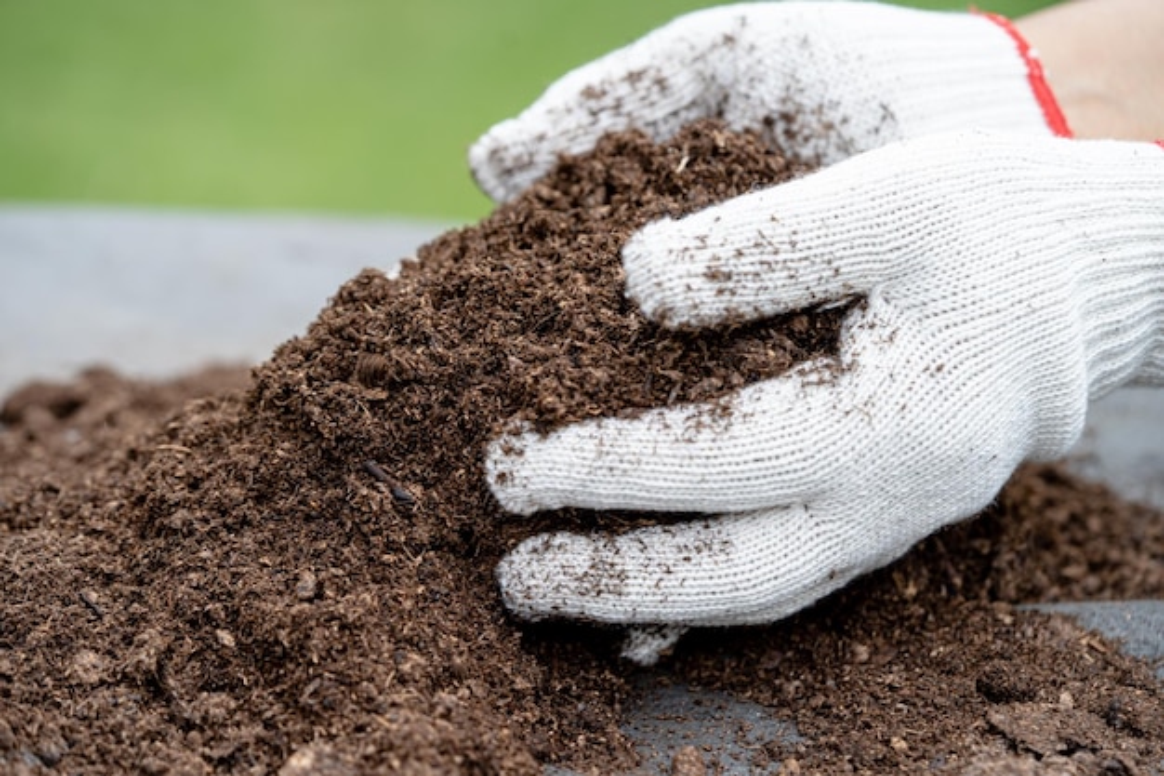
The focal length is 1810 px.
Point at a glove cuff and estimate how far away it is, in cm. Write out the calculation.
Position in the image: (1034, 77)
Edges: (997, 13), (1068, 136)
Span in pixels = sqrt((1068 - 997)^2 + (136 - 13)^2) = 142 px
Actual span: about 3.5 cm
Distance from the camera = focal length * actual span / span in pixels = 1810 * 3.5 / 142 = 44.6 cm
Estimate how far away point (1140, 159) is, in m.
0.406
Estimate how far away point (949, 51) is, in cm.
44.7
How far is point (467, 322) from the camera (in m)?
0.381
